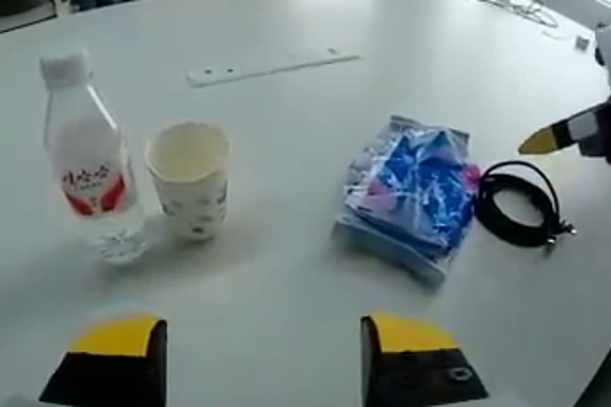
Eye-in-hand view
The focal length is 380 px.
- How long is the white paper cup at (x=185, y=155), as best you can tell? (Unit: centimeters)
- 9.4 centimeters
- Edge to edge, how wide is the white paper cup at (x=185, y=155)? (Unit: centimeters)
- 5.2 centimeters
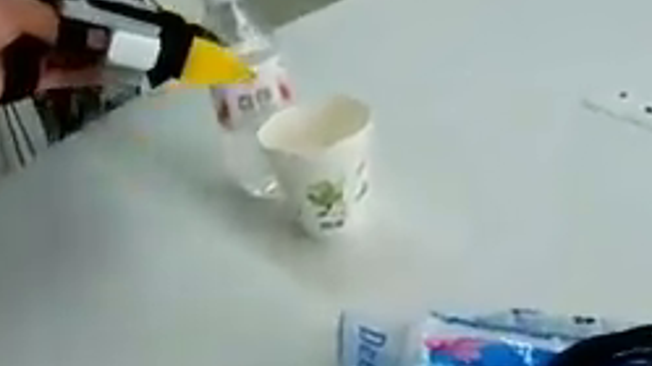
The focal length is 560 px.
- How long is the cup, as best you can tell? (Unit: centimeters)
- 8.9 centimeters
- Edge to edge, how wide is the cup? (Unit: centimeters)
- 5.8 centimeters
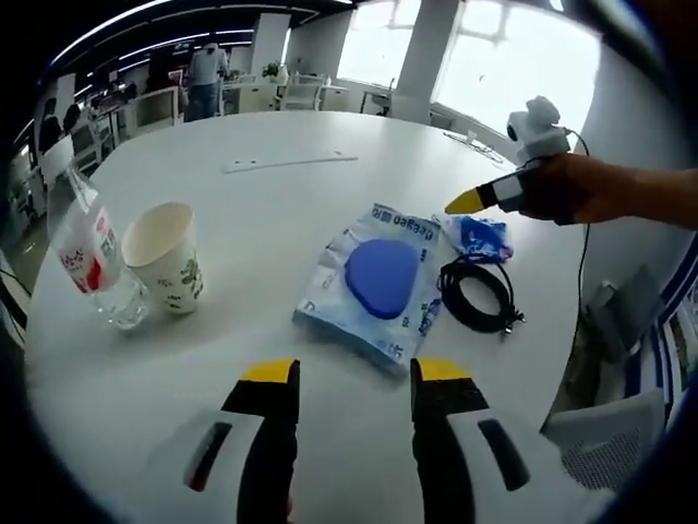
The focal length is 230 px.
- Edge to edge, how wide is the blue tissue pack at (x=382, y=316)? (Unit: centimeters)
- 13.3 centimeters
